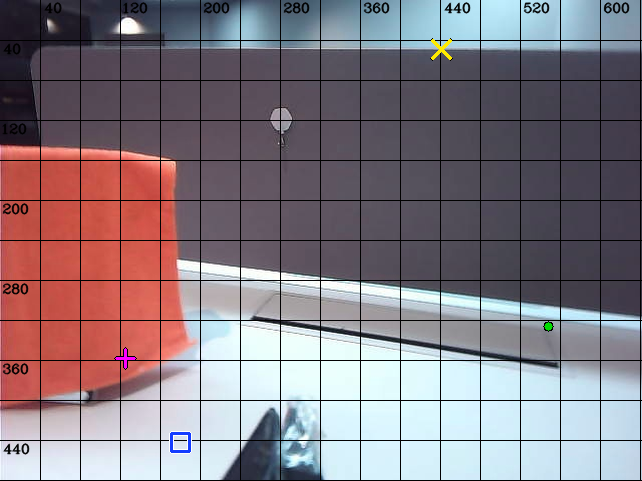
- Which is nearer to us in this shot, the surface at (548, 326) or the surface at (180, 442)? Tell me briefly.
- Looks like the surface at (180, 442).
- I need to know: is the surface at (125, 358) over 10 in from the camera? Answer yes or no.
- Yes
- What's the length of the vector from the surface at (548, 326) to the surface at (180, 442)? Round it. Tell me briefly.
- 19 in or so.
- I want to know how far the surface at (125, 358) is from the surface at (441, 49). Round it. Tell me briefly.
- Looks like 19 in.
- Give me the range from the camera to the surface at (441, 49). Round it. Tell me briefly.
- 22 in from the camera.
